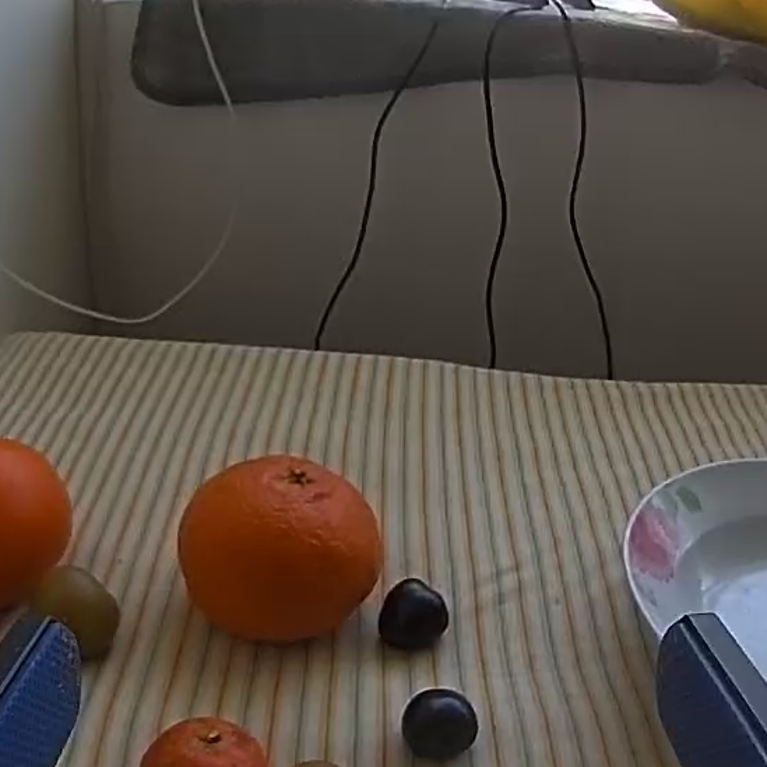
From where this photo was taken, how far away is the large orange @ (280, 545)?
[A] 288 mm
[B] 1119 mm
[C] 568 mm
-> A
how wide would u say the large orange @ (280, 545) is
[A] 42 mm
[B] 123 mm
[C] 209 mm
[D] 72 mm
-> D
